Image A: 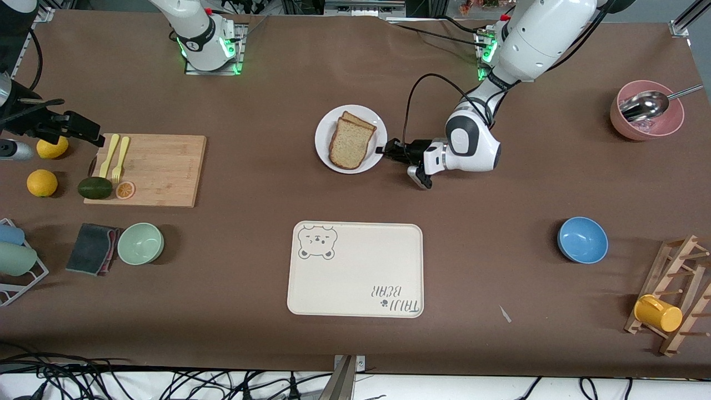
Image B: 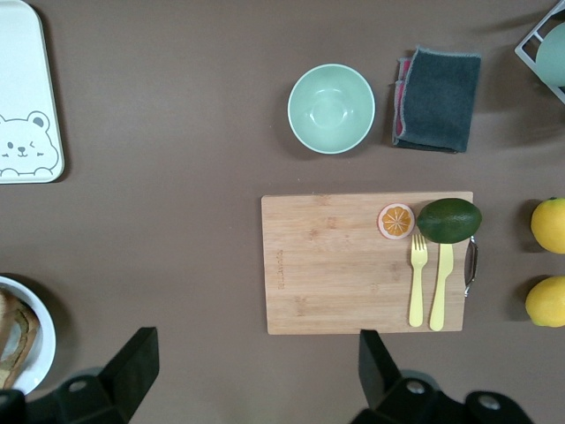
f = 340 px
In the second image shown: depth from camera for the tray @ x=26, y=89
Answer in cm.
53.2
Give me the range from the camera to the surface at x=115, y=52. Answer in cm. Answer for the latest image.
52.2
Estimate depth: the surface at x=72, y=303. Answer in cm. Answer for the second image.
60.3
